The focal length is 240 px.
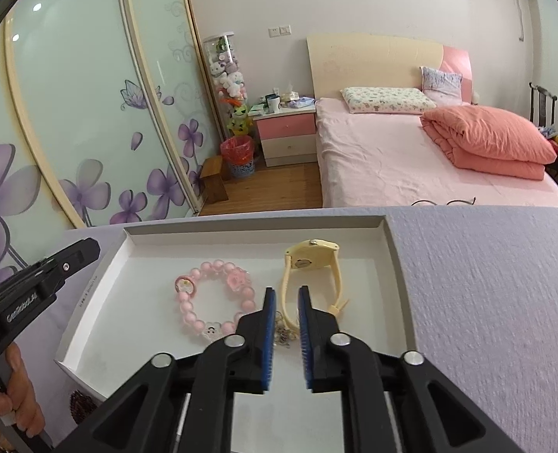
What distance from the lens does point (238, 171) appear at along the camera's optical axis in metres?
1.828

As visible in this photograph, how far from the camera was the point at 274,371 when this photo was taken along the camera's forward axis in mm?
155

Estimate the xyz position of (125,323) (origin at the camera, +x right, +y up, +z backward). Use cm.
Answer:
(-16.7, -10.3, -20.4)

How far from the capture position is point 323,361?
0.066 metres

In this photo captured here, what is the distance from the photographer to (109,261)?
24.9 centimetres

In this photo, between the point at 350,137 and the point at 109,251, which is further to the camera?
the point at 350,137

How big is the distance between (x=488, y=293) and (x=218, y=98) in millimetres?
2107

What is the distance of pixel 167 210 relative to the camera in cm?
133.5

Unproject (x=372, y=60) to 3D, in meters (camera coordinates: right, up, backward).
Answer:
(0.730, 1.338, -1.469)

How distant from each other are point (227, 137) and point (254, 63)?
2.503 feet

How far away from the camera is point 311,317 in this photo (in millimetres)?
88

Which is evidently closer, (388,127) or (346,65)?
(388,127)

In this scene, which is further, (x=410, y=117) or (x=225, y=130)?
(x=225, y=130)

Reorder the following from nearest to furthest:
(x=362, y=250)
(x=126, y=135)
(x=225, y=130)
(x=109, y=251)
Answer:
(x=362, y=250), (x=109, y=251), (x=126, y=135), (x=225, y=130)

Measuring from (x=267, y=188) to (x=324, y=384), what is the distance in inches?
66.18

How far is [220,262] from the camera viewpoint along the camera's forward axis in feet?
0.774

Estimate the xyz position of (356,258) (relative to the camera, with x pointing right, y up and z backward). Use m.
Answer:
(0.073, -0.030, -0.219)

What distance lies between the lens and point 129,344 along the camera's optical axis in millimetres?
184

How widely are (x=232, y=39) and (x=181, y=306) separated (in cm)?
202.6

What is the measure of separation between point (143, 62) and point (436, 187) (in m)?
1.561

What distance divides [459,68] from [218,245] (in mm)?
2396

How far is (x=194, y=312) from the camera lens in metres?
0.202

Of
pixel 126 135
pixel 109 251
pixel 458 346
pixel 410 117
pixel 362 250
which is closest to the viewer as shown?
pixel 458 346
